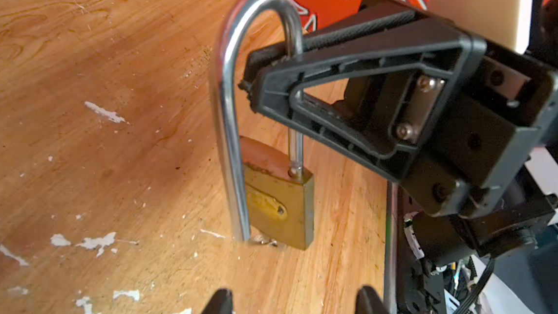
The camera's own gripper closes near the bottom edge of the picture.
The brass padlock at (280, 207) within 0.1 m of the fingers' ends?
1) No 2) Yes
2)
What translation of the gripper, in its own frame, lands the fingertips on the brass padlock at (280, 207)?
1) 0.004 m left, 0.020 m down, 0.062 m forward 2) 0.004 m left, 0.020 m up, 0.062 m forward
1)
